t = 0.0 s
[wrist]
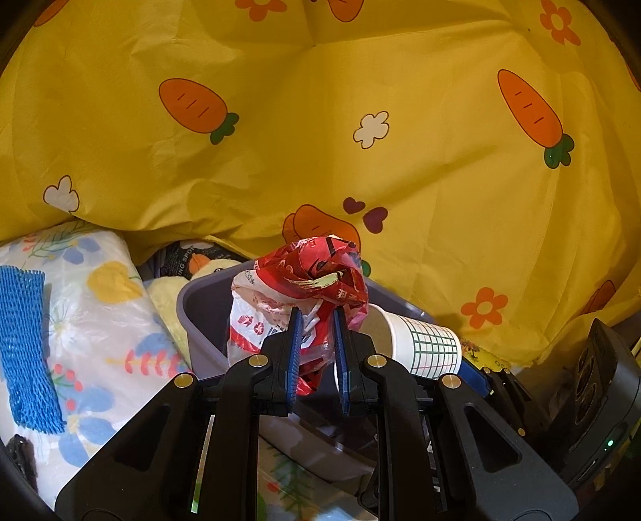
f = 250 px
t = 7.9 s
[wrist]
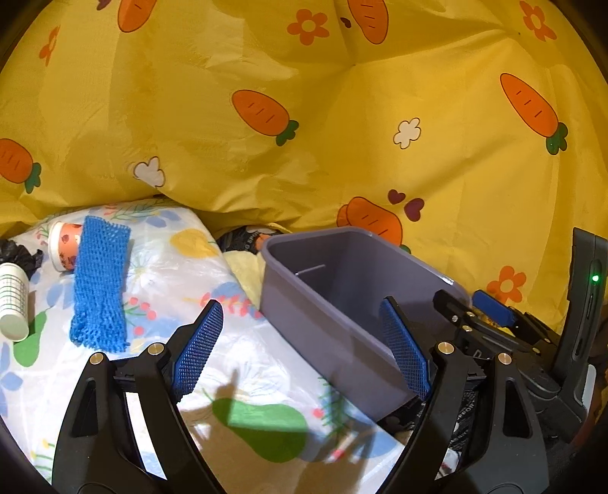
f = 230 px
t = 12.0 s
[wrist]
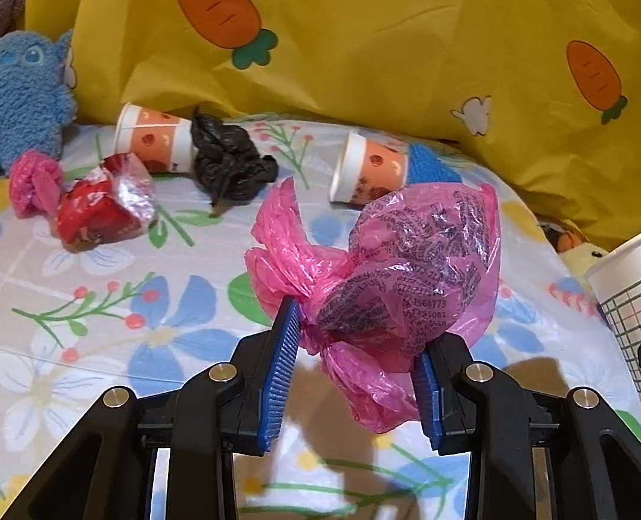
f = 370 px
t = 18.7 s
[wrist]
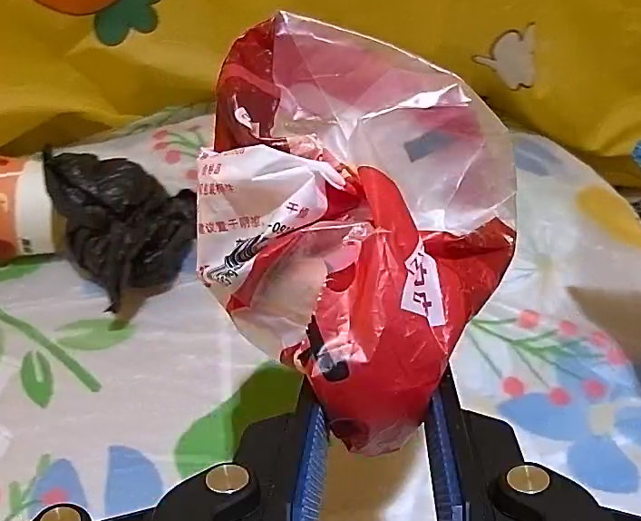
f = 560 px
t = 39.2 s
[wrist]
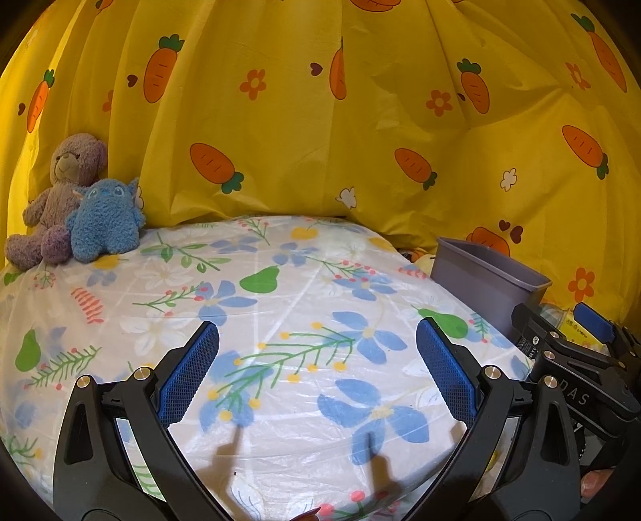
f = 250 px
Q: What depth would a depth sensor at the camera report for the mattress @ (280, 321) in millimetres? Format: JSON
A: {"estimate_mm": 300}
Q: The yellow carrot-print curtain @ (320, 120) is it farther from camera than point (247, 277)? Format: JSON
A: {"estimate": true}
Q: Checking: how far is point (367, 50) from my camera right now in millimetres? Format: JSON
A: {"estimate_mm": 475}
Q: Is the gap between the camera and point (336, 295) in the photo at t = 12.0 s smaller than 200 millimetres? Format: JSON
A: {"estimate": true}
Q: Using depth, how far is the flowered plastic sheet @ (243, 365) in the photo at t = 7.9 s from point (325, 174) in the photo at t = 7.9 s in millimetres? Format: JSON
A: {"estimate_mm": 462}
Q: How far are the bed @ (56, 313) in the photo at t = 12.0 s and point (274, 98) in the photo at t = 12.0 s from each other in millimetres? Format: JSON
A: {"estimate_mm": 371}
